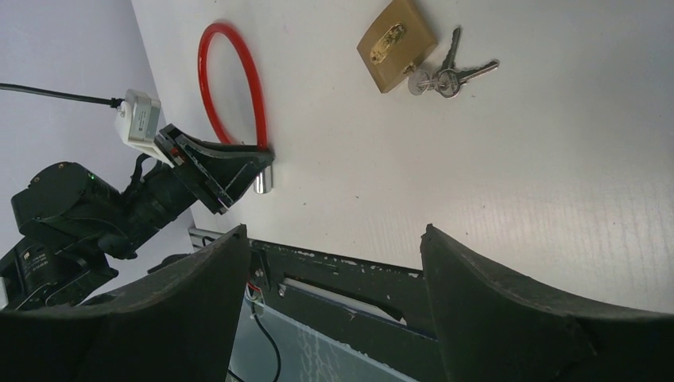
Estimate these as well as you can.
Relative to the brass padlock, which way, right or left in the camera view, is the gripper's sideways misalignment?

Left.

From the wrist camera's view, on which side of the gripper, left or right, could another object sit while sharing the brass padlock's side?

Right.

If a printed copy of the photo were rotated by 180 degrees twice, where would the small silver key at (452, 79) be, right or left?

Right.

